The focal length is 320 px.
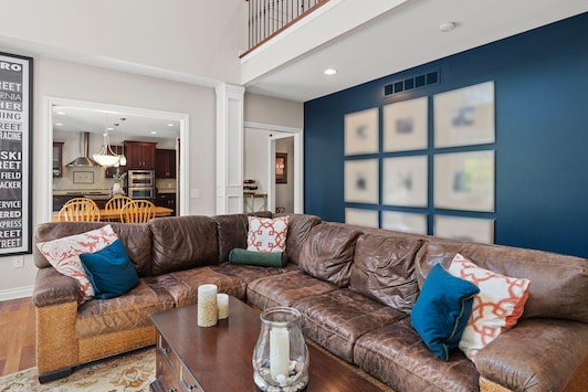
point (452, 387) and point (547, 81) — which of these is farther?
point (547, 81)

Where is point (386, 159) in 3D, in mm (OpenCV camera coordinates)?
(1280, -515, 4465)

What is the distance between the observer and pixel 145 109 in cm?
409

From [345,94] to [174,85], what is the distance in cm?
257

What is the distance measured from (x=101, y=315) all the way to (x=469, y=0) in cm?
359

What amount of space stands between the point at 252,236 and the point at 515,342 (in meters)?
2.39

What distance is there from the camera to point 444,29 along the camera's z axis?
299 cm

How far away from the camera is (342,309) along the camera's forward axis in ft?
6.85

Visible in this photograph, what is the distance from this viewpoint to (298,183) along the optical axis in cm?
582

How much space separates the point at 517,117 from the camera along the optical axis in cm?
325

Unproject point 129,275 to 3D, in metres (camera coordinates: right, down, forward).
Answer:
(-1.26, 0.60, 2.42)

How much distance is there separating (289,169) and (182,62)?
192 inches

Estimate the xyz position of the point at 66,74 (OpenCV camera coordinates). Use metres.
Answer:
(-2.63, -1.41, 3.57)

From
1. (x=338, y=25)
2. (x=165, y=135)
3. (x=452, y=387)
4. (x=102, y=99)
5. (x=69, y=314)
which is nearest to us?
(x=452, y=387)

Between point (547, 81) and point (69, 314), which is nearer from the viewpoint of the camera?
point (69, 314)

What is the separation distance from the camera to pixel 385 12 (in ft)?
8.66

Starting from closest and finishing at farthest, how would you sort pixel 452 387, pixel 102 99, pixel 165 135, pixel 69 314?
pixel 452 387, pixel 69 314, pixel 102 99, pixel 165 135

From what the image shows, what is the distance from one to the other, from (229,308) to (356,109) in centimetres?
375

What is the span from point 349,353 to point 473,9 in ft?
9.37

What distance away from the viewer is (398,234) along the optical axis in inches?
102

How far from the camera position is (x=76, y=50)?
3329 millimetres

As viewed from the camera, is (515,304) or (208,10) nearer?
(515,304)

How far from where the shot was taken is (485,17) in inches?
111
